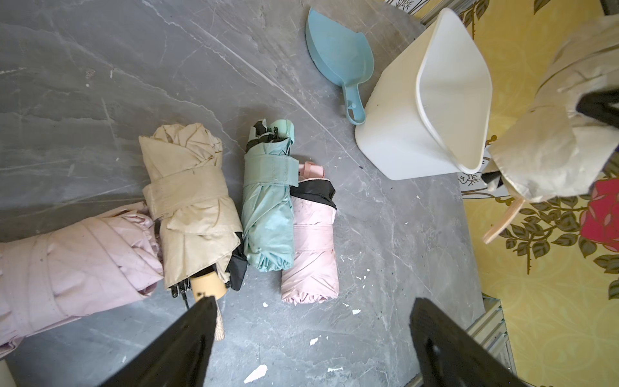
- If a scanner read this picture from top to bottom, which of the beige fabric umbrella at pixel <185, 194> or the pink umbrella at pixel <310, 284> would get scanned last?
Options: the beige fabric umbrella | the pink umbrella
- the pink umbrella
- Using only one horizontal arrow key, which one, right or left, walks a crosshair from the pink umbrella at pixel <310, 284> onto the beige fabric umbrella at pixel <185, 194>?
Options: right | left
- left
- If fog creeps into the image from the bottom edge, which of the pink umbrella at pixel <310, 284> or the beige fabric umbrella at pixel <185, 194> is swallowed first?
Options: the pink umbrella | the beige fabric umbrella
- the pink umbrella
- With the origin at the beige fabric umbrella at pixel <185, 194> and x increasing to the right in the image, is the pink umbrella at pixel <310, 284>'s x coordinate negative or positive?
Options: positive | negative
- positive
